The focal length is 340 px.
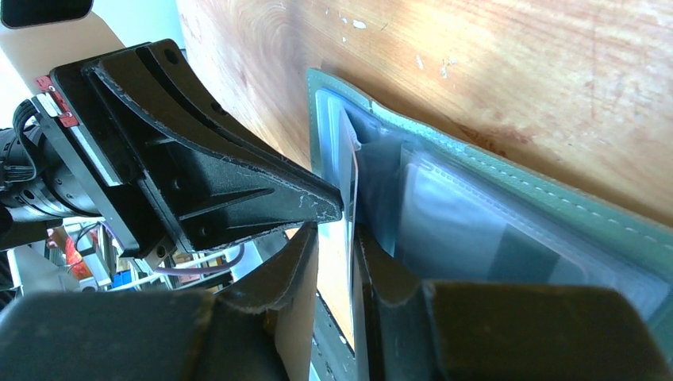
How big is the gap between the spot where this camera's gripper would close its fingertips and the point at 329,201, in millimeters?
21

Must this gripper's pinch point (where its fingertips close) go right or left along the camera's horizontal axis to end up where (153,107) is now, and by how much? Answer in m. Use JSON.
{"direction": "left", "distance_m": 0.070}

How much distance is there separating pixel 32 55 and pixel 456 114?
0.161 metres

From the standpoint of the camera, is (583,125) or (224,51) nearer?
(583,125)

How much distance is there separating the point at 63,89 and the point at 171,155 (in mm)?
48

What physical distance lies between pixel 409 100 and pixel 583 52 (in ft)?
0.186

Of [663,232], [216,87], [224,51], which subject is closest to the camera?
[663,232]

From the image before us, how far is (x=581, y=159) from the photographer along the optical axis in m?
0.075

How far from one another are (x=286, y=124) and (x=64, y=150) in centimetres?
13.1

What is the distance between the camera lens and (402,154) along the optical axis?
0.124m

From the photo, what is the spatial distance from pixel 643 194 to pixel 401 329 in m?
0.059

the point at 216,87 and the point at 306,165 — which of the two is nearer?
the point at 306,165

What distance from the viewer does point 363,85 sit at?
0.143 m

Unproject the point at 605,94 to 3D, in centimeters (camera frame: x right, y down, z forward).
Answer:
(5.5, -1.9, 6.8)

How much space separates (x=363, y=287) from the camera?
0.080m

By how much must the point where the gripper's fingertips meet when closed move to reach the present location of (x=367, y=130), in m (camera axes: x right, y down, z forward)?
(0.020, -0.041, -0.012)

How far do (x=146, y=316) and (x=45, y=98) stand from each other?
14.0 cm

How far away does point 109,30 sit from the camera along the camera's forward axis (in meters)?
0.163

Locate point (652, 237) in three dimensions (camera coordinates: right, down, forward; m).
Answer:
(0.062, 0.010, 0.066)

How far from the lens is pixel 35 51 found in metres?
0.133

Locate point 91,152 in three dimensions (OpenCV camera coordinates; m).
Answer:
(-0.100, -0.015, 0.140)

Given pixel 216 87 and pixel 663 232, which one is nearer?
pixel 663 232

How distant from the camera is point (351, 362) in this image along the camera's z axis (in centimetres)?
25.5

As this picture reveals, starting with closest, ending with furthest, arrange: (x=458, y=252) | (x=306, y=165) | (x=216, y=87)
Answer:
(x=458, y=252) < (x=306, y=165) < (x=216, y=87)

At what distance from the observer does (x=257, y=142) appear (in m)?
0.171

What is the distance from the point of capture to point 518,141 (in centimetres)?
8.8

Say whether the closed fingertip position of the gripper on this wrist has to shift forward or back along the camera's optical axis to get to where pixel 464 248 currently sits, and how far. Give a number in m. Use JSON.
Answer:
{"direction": "back", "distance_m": 0.040}
